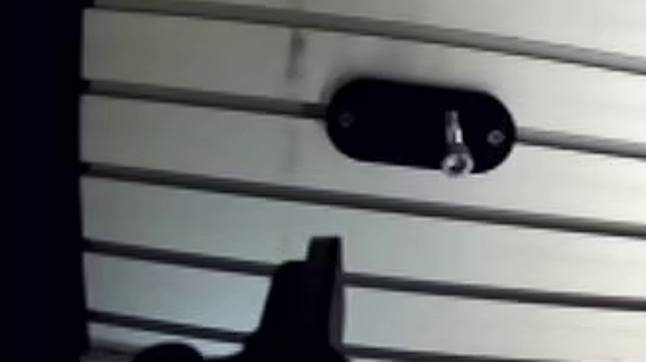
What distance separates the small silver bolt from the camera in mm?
377 mm

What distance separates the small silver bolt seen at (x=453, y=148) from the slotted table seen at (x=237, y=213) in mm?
140 mm

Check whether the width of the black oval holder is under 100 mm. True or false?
true

